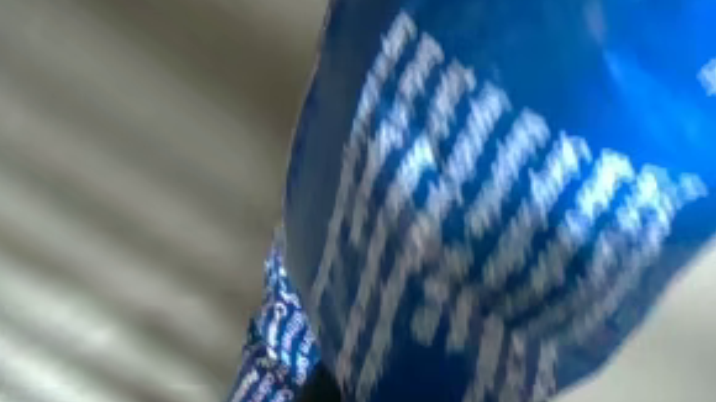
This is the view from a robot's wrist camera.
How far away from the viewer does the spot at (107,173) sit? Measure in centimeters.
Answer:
Close to 15.9 cm.
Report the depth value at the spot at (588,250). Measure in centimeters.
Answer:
6.4 cm.
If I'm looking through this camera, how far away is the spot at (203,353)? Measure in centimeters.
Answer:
17.4 cm, roughly.
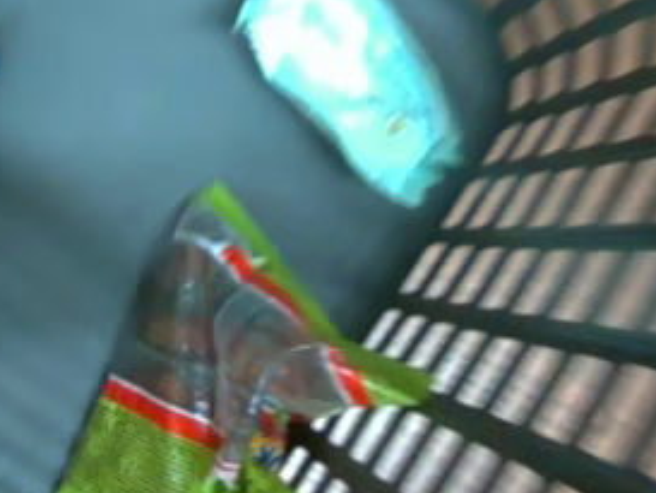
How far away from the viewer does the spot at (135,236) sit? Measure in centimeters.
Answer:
Close to 33.9 cm.
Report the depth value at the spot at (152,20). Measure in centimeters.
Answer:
34.3 cm.
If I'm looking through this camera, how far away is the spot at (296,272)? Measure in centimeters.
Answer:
35.5 cm, roughly.
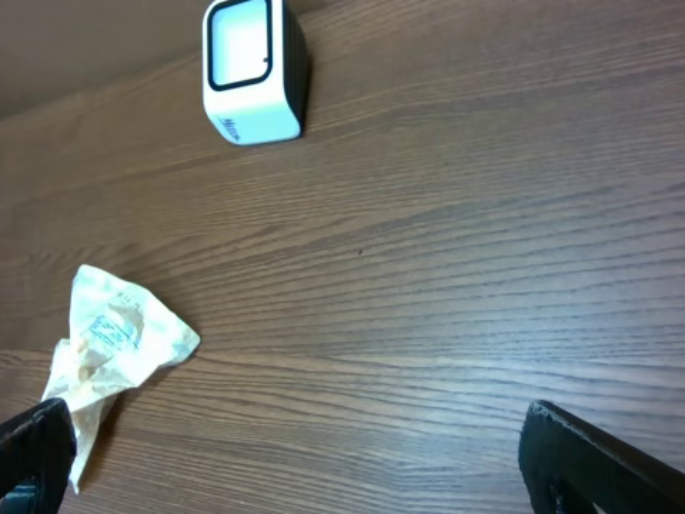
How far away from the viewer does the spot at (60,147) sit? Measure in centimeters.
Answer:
Close to 61.2 cm.
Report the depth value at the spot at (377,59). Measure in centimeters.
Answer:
45.5 cm.
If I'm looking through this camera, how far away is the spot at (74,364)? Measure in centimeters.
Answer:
39.9 cm, roughly.
